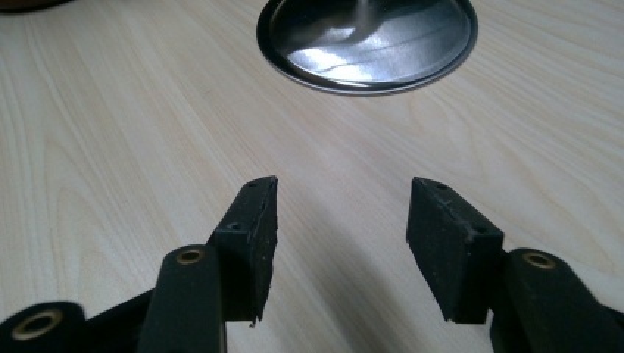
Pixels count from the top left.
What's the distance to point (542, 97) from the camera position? About 173 mm.
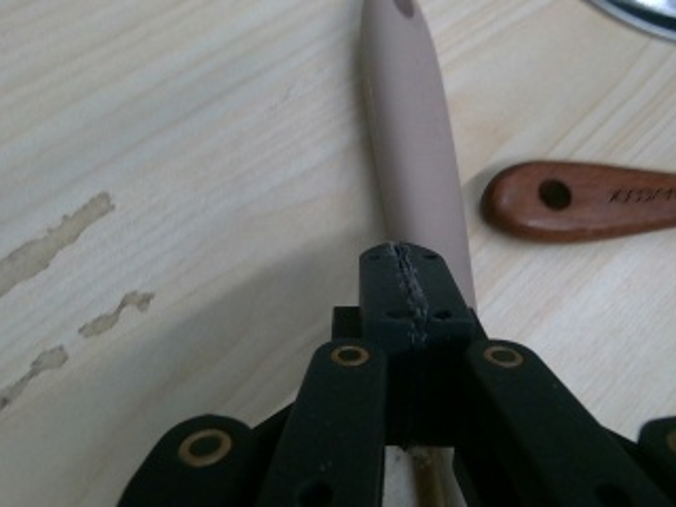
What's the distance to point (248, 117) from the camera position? About 128 mm.
